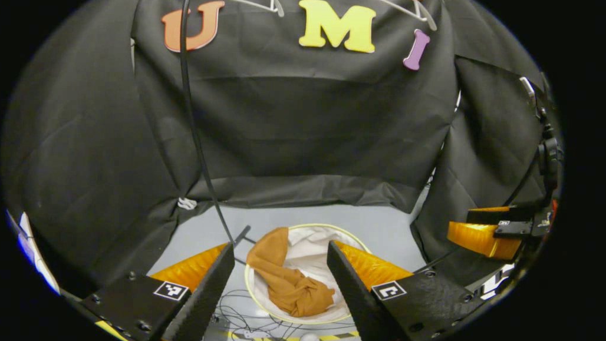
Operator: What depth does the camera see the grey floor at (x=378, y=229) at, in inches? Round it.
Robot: The grey floor at (x=378, y=229) sits about 44 inches away.
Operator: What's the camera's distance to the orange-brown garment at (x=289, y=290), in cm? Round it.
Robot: Looks like 50 centimeters.
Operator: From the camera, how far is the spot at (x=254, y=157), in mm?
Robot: Close to 989 millimeters.
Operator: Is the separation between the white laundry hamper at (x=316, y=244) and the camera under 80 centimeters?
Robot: yep
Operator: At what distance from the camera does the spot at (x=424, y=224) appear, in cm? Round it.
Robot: 108 centimeters, roughly.
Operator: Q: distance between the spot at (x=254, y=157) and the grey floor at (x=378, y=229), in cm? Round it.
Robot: Looks like 94 centimeters.
